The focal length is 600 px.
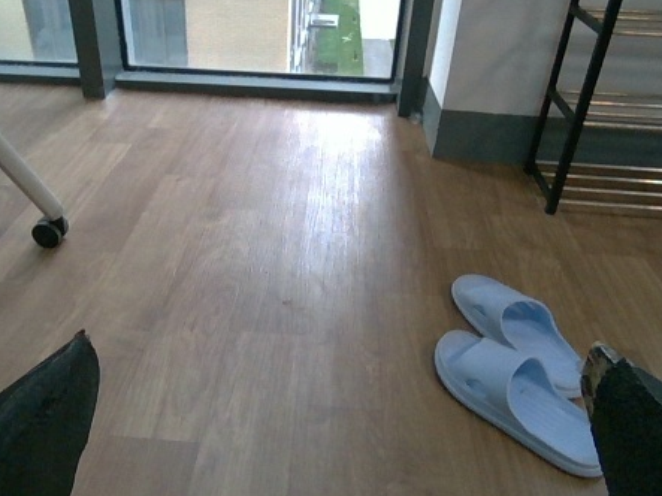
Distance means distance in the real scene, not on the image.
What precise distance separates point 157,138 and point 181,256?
50.6 centimetres

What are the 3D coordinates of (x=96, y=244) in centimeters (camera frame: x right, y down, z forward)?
(-39.9, -0.6, 98.2)

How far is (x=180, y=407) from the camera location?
2.333 feet

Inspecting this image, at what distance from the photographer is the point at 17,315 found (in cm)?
81.7

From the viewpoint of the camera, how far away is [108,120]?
4.768 feet

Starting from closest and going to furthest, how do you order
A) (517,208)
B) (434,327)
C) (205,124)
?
(434,327)
(517,208)
(205,124)

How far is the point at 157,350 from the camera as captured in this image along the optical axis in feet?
2.574

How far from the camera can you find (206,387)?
0.738m

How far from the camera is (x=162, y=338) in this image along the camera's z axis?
80.3 cm

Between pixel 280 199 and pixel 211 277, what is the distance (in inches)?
10.64

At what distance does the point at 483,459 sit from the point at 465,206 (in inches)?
21.85

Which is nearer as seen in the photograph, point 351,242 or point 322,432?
point 322,432

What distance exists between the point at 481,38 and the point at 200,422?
0.895 meters

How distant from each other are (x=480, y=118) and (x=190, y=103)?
75.0 centimetres

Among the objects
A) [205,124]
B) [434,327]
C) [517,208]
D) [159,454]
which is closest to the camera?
[159,454]

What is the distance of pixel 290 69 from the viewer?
1.689 meters

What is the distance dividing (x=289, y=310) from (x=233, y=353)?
0.116 metres

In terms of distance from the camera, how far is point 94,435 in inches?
26.23

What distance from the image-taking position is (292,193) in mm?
1156

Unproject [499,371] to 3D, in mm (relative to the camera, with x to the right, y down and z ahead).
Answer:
(199, 146, 730)

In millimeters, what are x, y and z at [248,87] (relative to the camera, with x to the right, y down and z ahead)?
(-229, -446, 1629)

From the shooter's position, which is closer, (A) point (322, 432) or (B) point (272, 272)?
(A) point (322, 432)

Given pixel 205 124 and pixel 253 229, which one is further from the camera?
pixel 205 124
